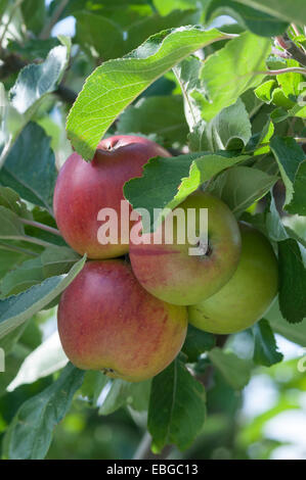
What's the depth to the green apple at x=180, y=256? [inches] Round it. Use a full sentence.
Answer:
The camera is separated from the green apple at x=180, y=256 by 23 inches.
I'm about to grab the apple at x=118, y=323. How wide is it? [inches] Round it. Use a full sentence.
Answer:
The real-world width of the apple at x=118, y=323 is close to 3 inches.
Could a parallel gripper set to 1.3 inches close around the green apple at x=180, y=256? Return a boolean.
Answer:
False
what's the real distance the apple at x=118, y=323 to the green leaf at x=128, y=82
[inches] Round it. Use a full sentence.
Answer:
The apple at x=118, y=323 and the green leaf at x=128, y=82 sit about 5 inches from each other.
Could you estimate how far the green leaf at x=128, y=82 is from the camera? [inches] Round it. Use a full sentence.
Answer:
The camera is separated from the green leaf at x=128, y=82 by 22 inches.
